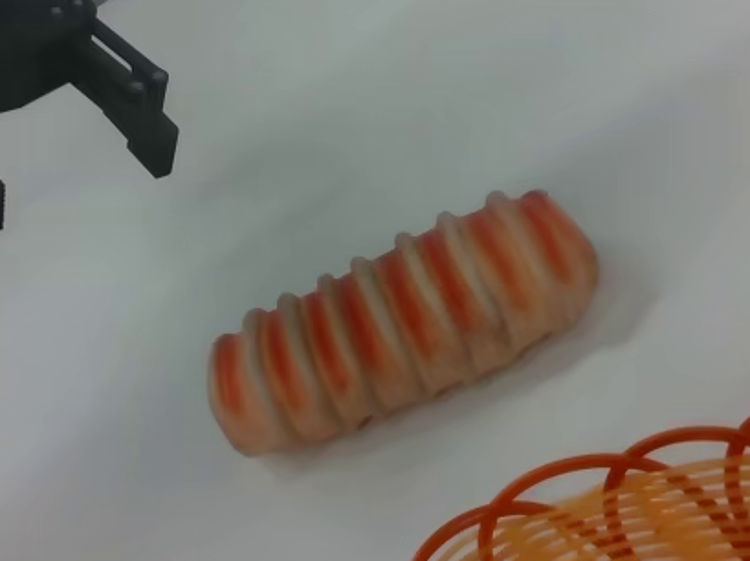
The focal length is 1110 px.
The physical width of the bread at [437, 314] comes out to 6 centimeters.
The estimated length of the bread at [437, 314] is 15 centimeters.
